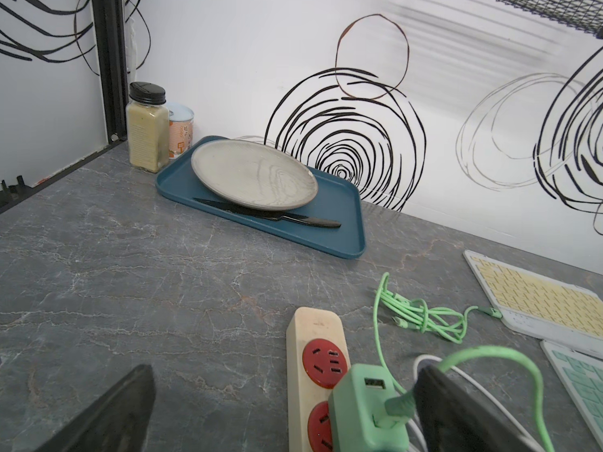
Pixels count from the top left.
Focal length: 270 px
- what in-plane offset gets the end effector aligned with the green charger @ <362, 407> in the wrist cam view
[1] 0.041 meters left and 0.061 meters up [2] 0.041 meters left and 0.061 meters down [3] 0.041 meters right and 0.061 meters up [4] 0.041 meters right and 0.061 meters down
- 4
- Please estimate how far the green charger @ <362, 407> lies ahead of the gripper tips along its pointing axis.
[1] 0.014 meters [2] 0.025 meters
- 2
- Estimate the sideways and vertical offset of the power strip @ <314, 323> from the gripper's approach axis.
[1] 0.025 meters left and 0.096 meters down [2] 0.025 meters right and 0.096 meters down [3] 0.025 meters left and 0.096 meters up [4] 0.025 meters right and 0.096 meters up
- 2
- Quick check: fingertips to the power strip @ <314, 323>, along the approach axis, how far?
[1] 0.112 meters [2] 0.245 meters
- 1
